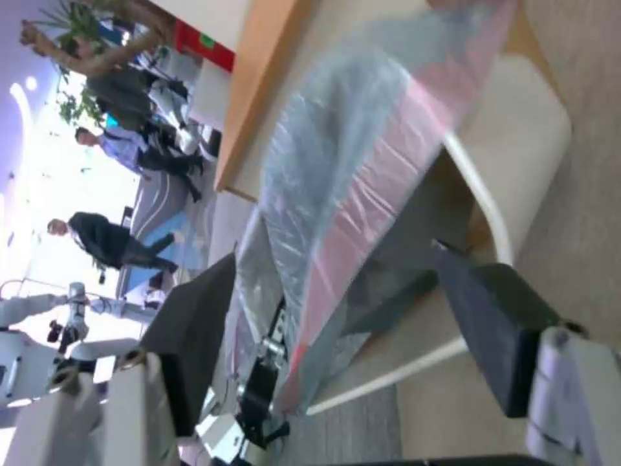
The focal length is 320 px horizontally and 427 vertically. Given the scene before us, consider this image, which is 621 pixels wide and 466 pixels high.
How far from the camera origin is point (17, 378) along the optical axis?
1518mm

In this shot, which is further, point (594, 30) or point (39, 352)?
point (39, 352)

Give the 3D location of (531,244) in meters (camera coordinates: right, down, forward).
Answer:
(0.356, 0.013, 0.507)

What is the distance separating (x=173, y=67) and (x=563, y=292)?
6.222 ft

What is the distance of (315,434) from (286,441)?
17.8 cm

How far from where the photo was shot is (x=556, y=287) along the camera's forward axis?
466 millimetres

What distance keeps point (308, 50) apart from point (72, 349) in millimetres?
1854

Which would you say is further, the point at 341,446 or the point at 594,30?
the point at 341,446

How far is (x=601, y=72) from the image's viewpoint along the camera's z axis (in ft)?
1.564

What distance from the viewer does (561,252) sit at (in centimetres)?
47.0

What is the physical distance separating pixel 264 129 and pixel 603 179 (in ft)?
1.620

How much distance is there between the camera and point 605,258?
1.397 feet

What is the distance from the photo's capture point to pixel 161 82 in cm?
182.4

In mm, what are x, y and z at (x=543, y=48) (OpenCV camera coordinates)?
(414, -250, 559)

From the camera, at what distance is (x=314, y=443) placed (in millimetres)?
887

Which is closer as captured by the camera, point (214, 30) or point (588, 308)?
point (588, 308)

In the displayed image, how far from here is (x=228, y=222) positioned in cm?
238.4

